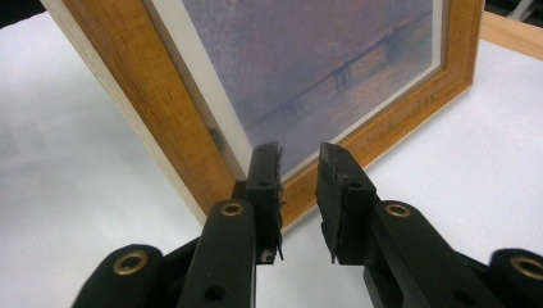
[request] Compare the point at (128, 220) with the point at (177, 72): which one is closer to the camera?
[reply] the point at (177, 72)
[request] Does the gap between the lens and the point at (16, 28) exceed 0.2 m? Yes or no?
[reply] yes
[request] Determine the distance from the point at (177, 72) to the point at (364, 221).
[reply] 0.075 m
